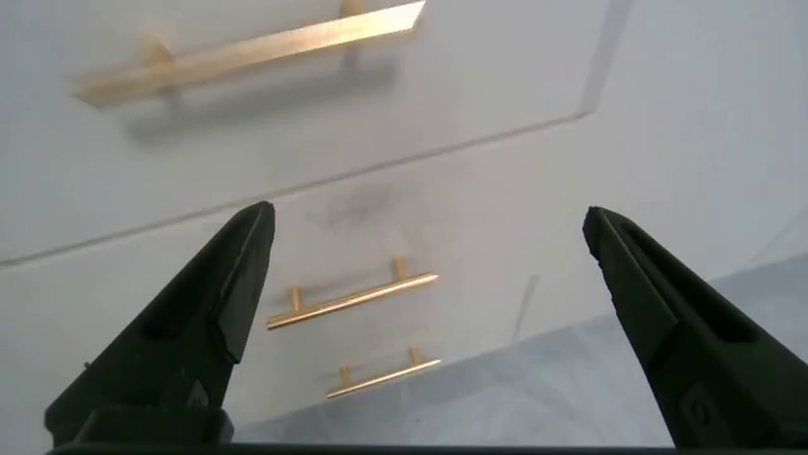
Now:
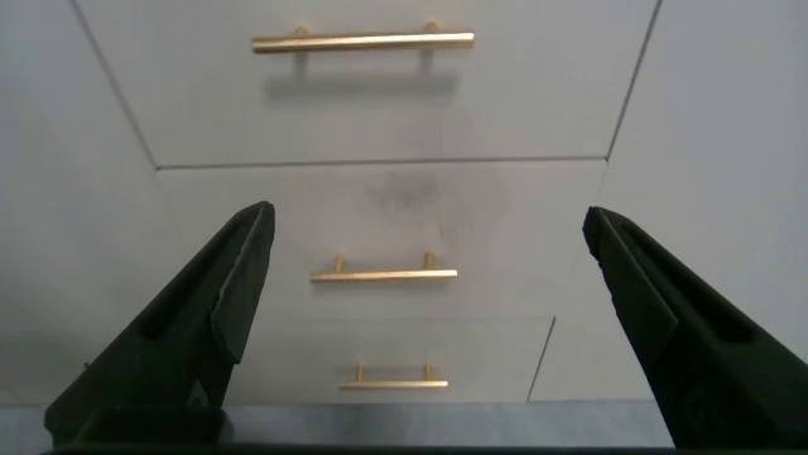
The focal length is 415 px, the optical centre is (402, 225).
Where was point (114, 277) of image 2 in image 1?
hidden
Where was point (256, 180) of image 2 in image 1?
hidden
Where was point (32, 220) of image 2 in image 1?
out of view
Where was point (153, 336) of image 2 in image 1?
on the gripper
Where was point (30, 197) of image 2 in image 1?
out of view
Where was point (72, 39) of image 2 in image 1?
out of view
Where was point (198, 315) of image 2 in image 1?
on the gripper
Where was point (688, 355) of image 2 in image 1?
on the gripper
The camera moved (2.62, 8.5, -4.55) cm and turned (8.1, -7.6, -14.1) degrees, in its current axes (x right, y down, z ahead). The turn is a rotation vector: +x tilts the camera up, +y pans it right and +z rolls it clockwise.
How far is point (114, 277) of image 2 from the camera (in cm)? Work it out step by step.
In image 1: hidden, so can't triangulate
Depth by eye ~ 40.5 cm
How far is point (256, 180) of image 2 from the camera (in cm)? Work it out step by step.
In image 1: hidden, so can't triangulate
Depth by eye ~ 33.0 cm
